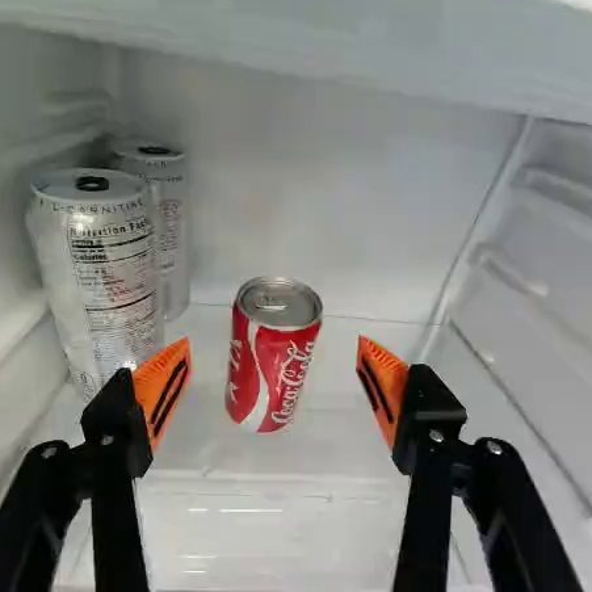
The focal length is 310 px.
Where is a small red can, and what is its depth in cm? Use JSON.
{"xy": [277, 313], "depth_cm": 18.5}
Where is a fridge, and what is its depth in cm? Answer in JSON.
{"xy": [437, 145], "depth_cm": 28.8}
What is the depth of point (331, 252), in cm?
34.2
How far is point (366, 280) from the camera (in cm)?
36.2
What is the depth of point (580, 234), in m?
0.24
